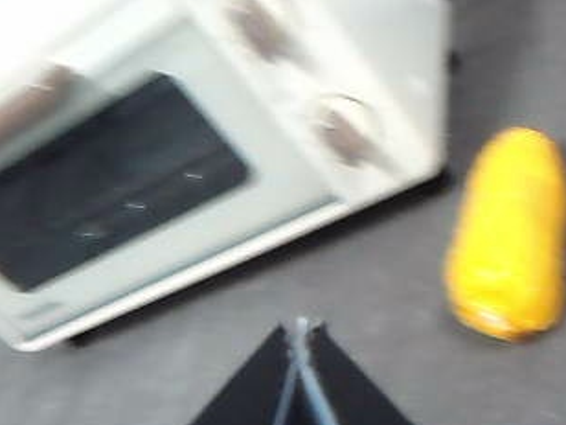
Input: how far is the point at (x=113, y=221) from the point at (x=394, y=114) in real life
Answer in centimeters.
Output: 20 centimetres.
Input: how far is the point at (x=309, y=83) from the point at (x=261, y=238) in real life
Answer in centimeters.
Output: 12 centimetres.
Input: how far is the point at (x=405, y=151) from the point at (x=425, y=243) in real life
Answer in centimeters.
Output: 5 centimetres.
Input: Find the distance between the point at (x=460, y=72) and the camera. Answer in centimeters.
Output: 59 centimetres.
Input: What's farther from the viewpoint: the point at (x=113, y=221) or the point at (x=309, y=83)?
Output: The point at (x=113, y=221).
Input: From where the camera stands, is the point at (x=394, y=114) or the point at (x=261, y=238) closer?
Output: The point at (x=394, y=114).
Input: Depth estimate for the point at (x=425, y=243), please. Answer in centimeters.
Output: 47 centimetres.
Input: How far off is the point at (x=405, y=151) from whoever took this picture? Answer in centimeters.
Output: 46 centimetres.
